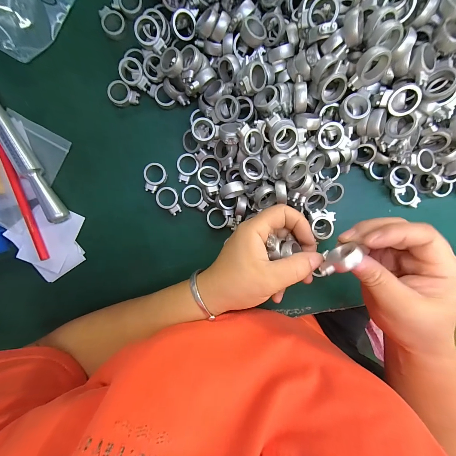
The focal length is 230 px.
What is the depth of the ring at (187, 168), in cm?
26.1
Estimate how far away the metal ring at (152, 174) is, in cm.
26.2
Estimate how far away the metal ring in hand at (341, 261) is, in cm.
18.0
